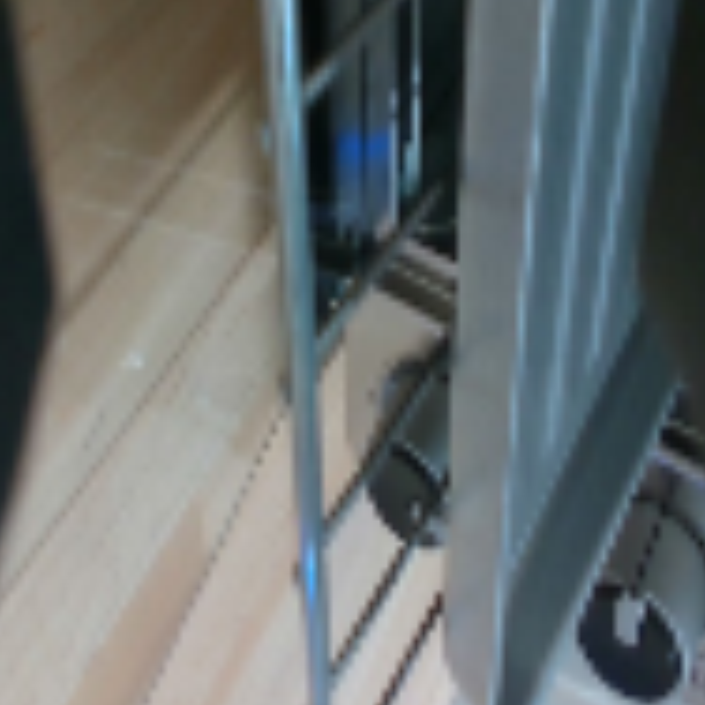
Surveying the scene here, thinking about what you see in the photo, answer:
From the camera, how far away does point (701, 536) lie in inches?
9.60

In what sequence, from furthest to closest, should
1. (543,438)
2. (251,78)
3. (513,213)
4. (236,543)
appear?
(236,543) > (251,78) > (543,438) > (513,213)

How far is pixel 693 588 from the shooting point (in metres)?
0.240

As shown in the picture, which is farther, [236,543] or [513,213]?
[236,543]

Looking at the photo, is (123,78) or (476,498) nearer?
(476,498)

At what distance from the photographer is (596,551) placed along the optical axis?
0.633ft

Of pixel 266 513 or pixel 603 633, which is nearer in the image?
pixel 603 633

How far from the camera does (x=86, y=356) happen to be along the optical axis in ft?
0.644

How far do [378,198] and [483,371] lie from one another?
14.6 cm

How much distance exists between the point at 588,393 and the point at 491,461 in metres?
0.074

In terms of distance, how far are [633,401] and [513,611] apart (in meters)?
0.053

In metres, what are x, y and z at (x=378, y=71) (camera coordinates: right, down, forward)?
(0.007, -0.058, 0.253)

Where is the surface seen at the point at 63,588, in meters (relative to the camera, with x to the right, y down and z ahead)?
(-0.066, 0.041, 0.212)

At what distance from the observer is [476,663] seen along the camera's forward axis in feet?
0.500

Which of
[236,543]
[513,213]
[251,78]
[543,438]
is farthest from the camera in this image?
[236,543]

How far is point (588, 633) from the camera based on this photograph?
248mm

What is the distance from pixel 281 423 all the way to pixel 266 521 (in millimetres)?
29

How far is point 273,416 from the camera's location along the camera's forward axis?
0.955ft

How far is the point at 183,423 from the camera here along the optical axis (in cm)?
24.1

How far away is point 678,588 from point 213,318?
12.8 cm

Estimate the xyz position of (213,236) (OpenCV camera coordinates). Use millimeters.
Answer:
(-35, -22, 230)

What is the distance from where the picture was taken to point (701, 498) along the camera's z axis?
0.789ft
